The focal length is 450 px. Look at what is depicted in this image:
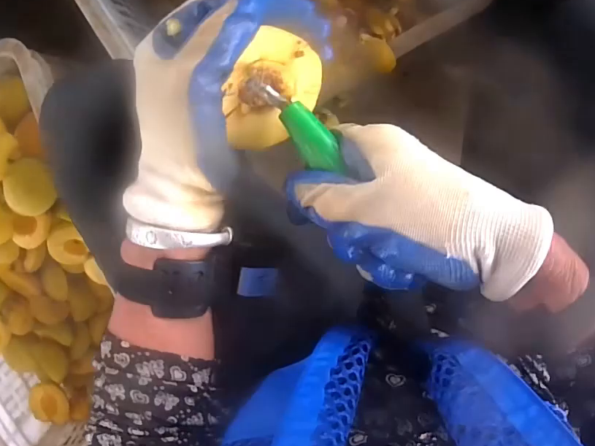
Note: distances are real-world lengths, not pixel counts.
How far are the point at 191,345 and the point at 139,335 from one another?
35mm

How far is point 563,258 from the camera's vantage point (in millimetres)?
197

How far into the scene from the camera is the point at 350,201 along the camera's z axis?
0.213m

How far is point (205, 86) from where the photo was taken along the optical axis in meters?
0.207

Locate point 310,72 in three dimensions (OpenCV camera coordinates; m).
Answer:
(0.007, -0.085, 0.244)

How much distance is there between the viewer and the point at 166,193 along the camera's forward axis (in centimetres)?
23.2

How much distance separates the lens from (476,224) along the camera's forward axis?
7.82 inches

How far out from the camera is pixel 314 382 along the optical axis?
21.0cm

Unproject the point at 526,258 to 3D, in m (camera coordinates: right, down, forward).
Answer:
(0.109, 0.016, 0.194)

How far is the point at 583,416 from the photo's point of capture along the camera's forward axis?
0.219 m

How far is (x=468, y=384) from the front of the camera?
0.191m

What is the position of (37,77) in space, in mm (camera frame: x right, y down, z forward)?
(-269, -152, 392)

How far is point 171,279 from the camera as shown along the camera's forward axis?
0.803 ft
